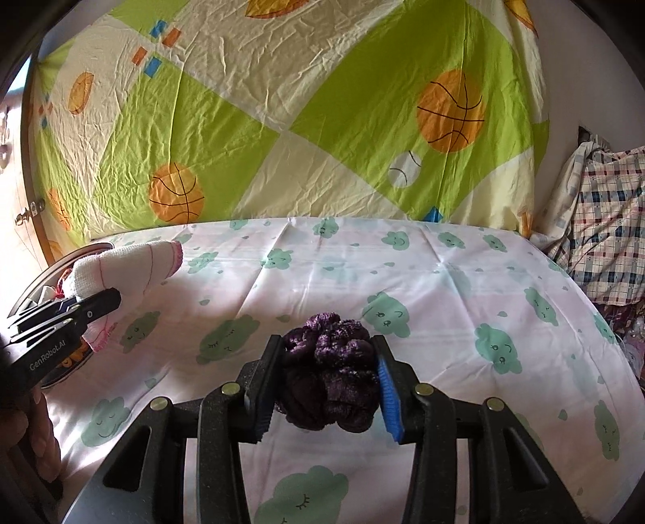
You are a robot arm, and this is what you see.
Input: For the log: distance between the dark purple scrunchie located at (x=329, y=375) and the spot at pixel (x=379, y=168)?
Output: roughly 393 mm
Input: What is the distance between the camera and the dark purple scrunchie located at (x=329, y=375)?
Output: roughly 94 mm
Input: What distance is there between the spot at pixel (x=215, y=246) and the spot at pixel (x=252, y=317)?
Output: roughly 206 mm
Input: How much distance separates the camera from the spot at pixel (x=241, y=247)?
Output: roughly 375 mm
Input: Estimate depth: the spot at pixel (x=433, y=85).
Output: roughly 293 mm
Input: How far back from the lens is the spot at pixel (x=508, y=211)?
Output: roughly 375 mm
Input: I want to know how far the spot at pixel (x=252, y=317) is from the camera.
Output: roughly 236 mm
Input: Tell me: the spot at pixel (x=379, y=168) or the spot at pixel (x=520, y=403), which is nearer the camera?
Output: the spot at pixel (x=520, y=403)
